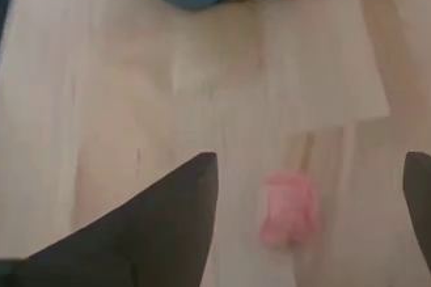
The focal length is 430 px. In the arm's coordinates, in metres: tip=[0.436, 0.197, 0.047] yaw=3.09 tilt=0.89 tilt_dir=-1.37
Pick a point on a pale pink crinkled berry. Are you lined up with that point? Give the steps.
Pale pink crinkled berry: pixel (290, 209)
Where the gripper would land if it went straight down: (349, 212)
Gap right in the image ≈ -0.018 m
Gap up in the image ≈ -0.002 m
Image right, in the arm's axes = (cos(yaw), sin(yaw)) = (cos(3.09), sin(3.09)) = (-0.999, 0.052)
Image up, in the arm's axes = (-sin(yaw), cos(yaw)) = (-0.052, -0.999)
Move = gap right × image right + gap up × image up = -0.018 × (-0.999, 0.052) + (-0.002) × (-0.052, -0.999) = (0.018, 0.001) m
Goal = tip + move = (0.436, 0.197) + (0.018, 0.001) = (0.454, 0.198) m
Distance to move = √(0.018² + 0.001²) = 0.018 m
Lined up (within 0.02 m)? 0.018 < 0.02, so yes
